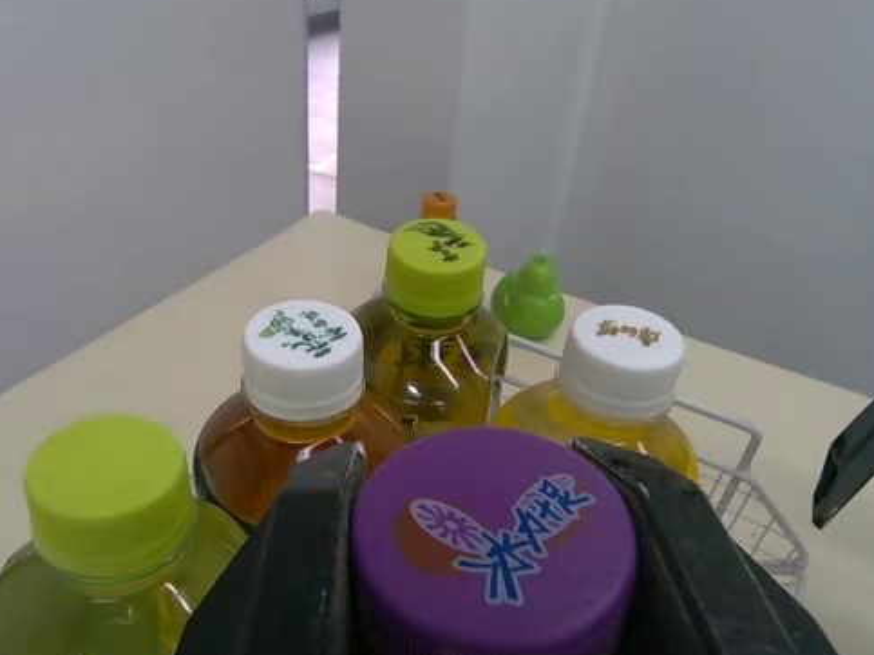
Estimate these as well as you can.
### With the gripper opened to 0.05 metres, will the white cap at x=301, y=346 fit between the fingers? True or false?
true

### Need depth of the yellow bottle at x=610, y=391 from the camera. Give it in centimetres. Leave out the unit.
18.4

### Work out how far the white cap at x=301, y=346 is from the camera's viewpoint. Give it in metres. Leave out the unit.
0.176

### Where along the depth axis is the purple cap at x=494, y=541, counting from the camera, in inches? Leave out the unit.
2.9

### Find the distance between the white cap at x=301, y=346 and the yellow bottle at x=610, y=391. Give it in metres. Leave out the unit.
0.079

